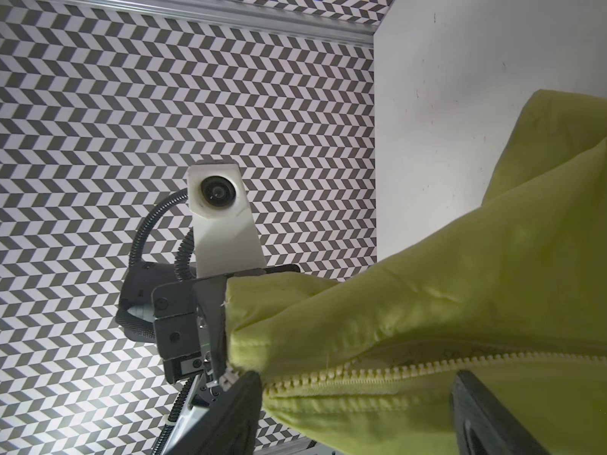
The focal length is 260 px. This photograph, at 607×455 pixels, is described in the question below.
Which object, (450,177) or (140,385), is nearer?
(450,177)

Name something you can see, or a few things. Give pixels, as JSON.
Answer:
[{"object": "pale zipper", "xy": [395, 370]}]

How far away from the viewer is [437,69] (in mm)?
362

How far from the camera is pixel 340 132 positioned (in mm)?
650

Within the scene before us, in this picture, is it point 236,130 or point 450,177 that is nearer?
point 450,177

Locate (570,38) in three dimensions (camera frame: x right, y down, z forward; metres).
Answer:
(0.223, -0.150, 0.184)

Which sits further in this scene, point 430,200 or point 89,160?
point 89,160

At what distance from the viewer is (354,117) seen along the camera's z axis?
64.9 cm

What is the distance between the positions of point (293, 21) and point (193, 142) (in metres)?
0.333

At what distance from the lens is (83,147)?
1.915 feet

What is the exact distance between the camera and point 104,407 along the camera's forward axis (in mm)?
666

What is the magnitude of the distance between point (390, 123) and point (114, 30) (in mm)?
566

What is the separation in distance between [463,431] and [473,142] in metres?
0.322

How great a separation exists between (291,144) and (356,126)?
175 mm

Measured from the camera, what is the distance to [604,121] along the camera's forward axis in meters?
0.143

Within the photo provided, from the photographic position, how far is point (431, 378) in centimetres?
8.7

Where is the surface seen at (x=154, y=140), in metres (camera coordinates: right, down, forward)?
(-0.307, -0.173, 0.598)

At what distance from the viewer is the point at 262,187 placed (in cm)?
64.7
